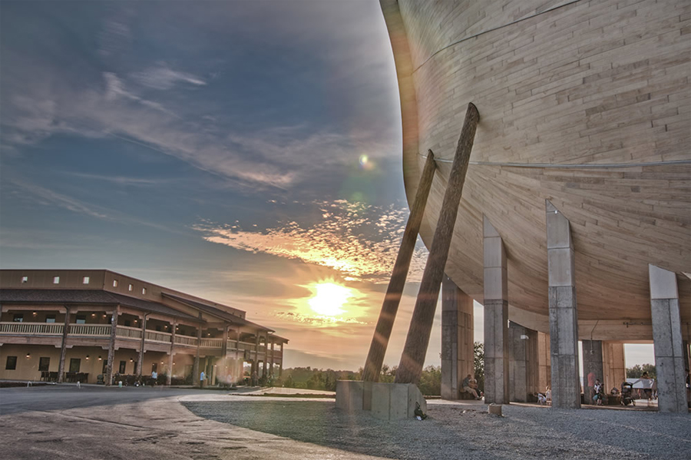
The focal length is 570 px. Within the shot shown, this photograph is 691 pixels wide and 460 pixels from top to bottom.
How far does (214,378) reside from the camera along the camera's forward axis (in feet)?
125

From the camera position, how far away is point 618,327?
3002 centimetres

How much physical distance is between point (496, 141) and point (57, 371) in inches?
1078

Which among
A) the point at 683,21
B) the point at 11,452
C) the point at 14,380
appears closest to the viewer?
the point at 11,452

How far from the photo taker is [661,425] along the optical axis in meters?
11.9

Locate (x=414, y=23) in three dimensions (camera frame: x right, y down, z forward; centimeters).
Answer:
(250, -750, 2058)

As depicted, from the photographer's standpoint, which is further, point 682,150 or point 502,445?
point 682,150

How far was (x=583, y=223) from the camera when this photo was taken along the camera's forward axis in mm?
17391

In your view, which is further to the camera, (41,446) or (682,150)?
(682,150)

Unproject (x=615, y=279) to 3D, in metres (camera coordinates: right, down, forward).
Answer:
(10.04, 1.86, 21.08)

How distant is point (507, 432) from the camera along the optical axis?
33.1 feet

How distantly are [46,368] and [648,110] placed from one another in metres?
32.4

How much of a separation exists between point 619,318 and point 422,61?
58.5 ft

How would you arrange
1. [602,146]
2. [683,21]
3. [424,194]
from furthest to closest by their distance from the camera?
1. [424,194]
2. [602,146]
3. [683,21]

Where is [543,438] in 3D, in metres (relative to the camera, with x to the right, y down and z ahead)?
(3.30, 3.47, 9.45)

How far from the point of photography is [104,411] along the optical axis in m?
12.6

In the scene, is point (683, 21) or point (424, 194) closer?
point (683, 21)

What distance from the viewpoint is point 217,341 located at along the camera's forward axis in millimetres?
38000

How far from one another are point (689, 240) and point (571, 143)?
14.8 feet

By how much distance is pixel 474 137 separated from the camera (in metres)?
17.9

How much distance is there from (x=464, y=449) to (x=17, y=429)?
694 centimetres

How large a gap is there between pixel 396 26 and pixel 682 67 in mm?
12069

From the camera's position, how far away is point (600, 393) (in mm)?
26016
